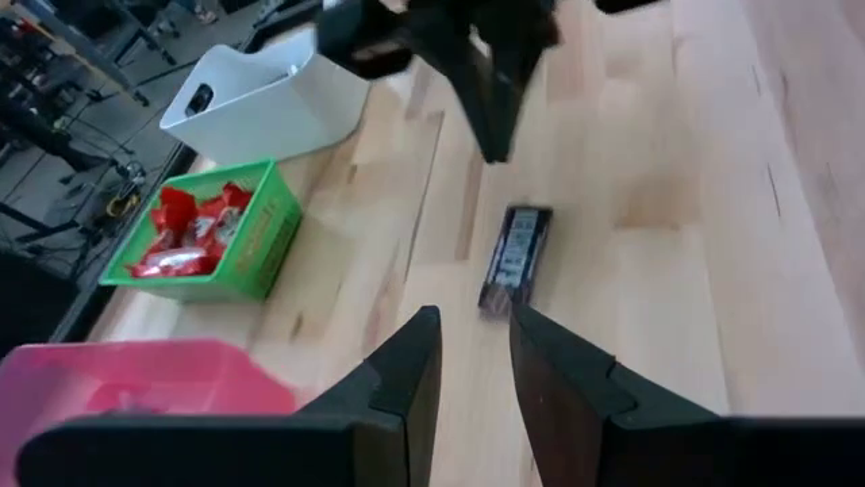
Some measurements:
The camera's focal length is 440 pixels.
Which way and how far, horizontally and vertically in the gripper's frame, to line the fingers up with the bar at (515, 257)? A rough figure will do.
4 cm to the right, 4 cm down
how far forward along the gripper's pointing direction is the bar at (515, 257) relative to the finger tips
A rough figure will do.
14 cm
